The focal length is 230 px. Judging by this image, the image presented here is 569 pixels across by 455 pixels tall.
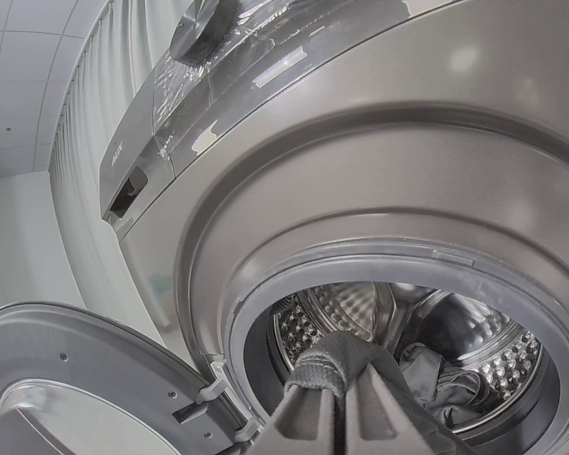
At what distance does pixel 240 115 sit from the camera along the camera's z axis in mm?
135

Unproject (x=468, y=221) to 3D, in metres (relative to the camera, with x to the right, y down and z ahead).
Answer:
(0.088, -0.003, 0.091)

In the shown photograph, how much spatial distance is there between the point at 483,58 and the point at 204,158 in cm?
17.1

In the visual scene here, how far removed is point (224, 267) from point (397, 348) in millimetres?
425

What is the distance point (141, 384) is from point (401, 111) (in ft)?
1.07

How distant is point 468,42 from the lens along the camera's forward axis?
63 millimetres

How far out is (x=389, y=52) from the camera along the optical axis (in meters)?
0.08

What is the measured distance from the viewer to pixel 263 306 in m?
0.18

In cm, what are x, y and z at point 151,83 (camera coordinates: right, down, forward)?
(-12.8, -12.9, 18.5)

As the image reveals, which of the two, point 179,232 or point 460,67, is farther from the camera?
point 179,232

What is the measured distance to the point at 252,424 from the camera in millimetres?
255

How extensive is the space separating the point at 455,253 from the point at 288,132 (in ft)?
0.36

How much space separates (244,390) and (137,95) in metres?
0.33

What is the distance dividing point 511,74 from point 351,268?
12.6 centimetres

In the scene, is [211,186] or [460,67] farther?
[211,186]

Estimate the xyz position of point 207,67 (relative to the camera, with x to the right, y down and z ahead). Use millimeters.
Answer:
(-53, -101, 133)

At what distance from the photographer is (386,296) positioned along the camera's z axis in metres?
0.40

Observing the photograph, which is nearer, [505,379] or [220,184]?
[220,184]

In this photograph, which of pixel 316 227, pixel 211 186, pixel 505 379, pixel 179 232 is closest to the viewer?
pixel 316 227

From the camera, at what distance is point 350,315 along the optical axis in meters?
0.48

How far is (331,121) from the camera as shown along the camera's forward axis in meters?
0.11

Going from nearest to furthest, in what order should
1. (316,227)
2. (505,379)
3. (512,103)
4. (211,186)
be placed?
(512,103)
(316,227)
(211,186)
(505,379)

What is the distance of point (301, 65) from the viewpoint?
0.11 metres
